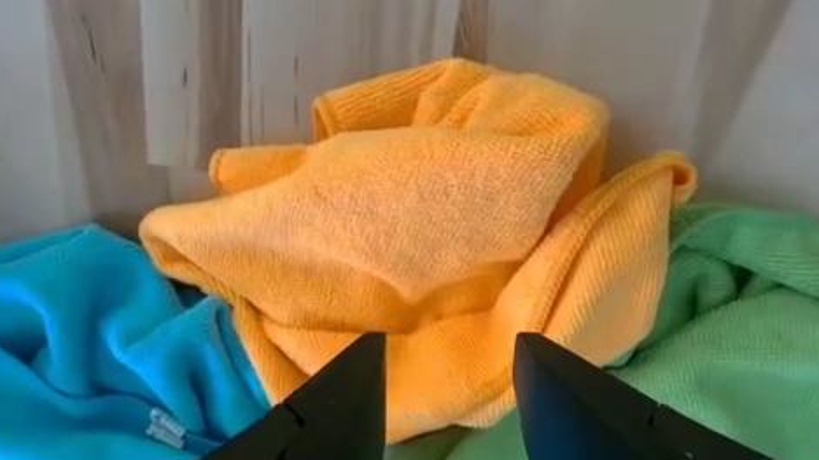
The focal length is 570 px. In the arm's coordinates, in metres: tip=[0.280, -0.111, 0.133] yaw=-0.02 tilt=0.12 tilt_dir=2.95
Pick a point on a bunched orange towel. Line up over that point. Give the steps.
Bunched orange towel: pixel (405, 240)
Spot straight below the gripper: (470, 233)
Error right in the image ≈ -0.023 m
Error up in the image ≈ -0.004 m
Image right, in the arm's axes = (cos(yaw), sin(yaw)) = (cos(-0.02), sin(-0.02)) = (1.000, -0.020)
Image up, in the arm's axes = (-sin(yaw), cos(yaw)) = (0.020, 1.000)
Move = error right × image right + error up × image up = -0.023 × (1.000, -0.020) + (-0.004) × (0.020, 1.000) = (-0.023, -0.004) m
New position = tip + move = (0.280, -0.111) + (-0.023, -0.004) = (0.257, -0.115) m
Distance to move = √((-0.023)² + (-0.004)²) = 0.023 m
Lined up before moving (within 0.02 m)? 0.023 ≥ 0.02, so no
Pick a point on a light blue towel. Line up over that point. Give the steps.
Light blue towel: pixel (39, 336)
Spot straight below the gripper: (470, 233)
Error right in the image ≈ -0.200 m
Error up in the image ≈ -0.064 m
Image right, in the arm's axes = (cos(yaw), sin(yaw)) = (cos(-0.02), sin(-0.02)) = (1.000, -0.020)
Image up, in the arm's axes = (-sin(yaw), cos(yaw)) = (0.020, 1.000)
Move = error right × image right + error up × image up = -0.200 × (1.000, -0.020) + (-0.064) × (0.020, 1.000) = (-0.201, -0.060) m
New position = tip + move = (0.280, -0.111) + (-0.201, -0.060) = (0.079, -0.171) m
Distance to move = √((-0.201)² + (-0.060)²) = 0.210 m
Lined up before moving (within 0.02 m)? 0.210 ≥ 0.02, so no
